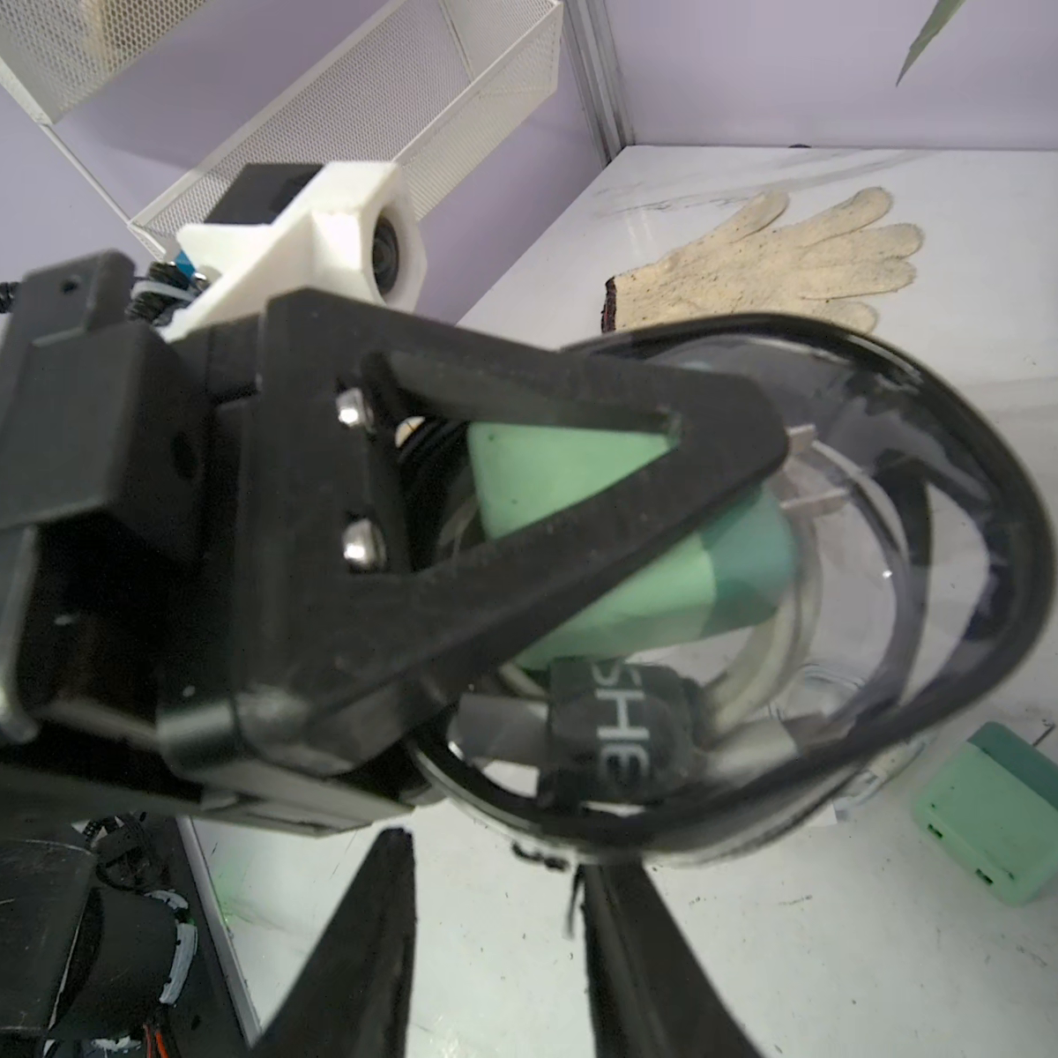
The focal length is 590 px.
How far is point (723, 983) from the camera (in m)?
0.243
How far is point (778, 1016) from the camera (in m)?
0.231
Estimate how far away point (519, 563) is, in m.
0.073
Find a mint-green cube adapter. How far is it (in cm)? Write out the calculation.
Position in the image: (1004, 809)
Edge pixels: (961, 864), (1054, 762)
Span in pixels = √((1054 - 961)² + (864 - 762)²) = 138 px
True span ≈ 4.9 cm
Depth = focal length · true span / span in pixels = 590 · 4.9 / 138 = 20.9 cm
